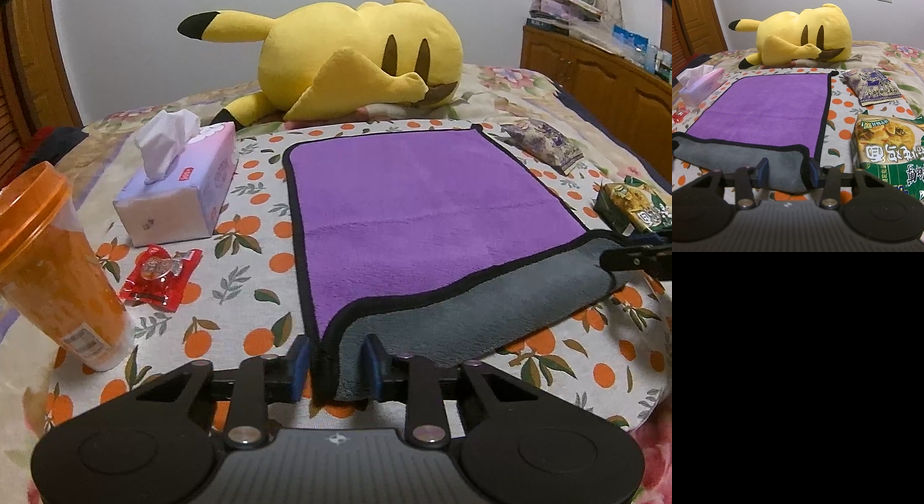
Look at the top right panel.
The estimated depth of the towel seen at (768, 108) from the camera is 27.4cm.
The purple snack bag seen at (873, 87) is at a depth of 25.9cm.
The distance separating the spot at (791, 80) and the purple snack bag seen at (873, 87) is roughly 20.2cm.
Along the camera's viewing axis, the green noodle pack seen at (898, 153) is 12.9cm out.
